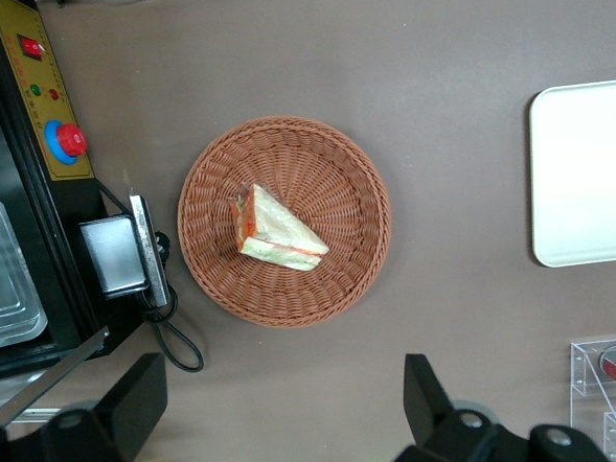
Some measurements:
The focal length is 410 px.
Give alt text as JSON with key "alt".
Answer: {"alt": "Overhead view of a sandwich in a round woven basket, with a black machine on the left and a white tray on the right."}
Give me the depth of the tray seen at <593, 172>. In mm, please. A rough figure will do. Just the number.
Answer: 585
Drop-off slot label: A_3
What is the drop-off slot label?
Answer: The drop-off slot label is A_3.
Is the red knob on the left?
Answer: Yes, the red knob is on the left side of the photo.
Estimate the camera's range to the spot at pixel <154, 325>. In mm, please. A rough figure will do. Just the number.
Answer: 641
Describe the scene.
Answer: A wrapped wedge of food sits in a round wicker container on a plain grey-brown surface. A black machine with a yellow control panel stands on the left, and a white tray lies at the right edge. Dark gripper parts show along the bottom, near a clear plastic holder in the lower right corner.
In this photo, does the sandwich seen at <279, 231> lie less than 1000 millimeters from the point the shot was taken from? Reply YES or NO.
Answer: YES
